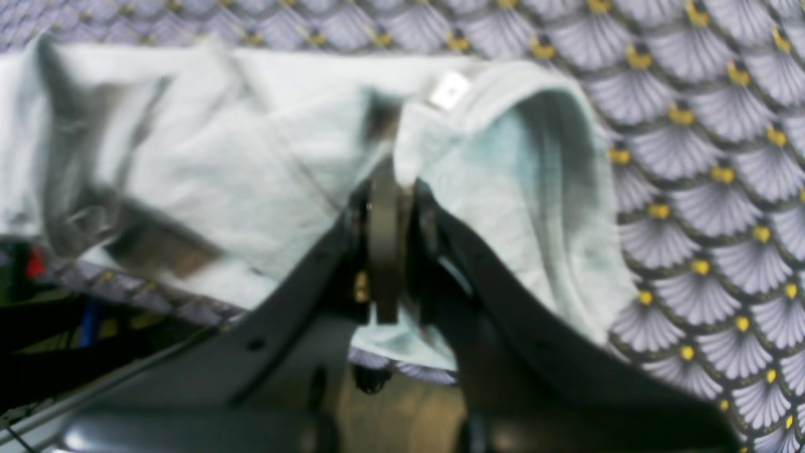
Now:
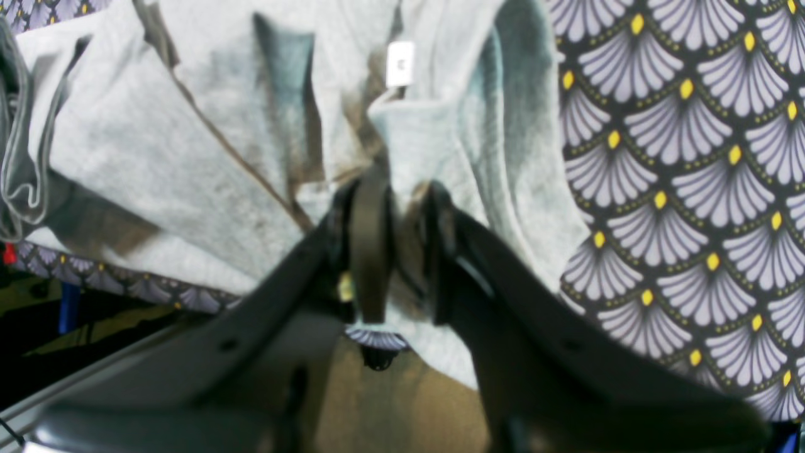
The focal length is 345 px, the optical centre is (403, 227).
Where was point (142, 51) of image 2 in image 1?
[239, 98]
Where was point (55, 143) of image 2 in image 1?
[137, 172]
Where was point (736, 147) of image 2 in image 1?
[766, 228]
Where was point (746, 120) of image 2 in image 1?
[775, 206]
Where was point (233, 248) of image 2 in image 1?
hidden
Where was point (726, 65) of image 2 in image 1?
[762, 158]
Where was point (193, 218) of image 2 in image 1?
[271, 250]
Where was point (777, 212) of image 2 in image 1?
[793, 284]
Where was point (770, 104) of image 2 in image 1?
[794, 195]
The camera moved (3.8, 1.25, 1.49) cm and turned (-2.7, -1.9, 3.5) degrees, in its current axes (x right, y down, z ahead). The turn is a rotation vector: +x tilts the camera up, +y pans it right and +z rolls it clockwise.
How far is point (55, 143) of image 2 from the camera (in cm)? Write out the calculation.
Match in image 1: (137, 172)
Lens distortion: small
Corrected for the turn = (137, 172) rotated by (2.7, 1.9, -3.5) degrees = (150, 173)
Disparity in x = 150 - 55 = 95 px
Pixels from centre = 150 - 403 = -253 px
Depth = (focal length * move right - pixels from centre * move ahead) / disparity = (345 * 3.8 - (-253) * 1.49) / 95 = (1311 - (-376.97)) / 95 = 1687.97 / 95 = 17.8 cm
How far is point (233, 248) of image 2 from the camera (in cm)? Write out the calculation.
Match in image 1: hidden, so can't triangulate
Depth by eye ~ 15.8 cm
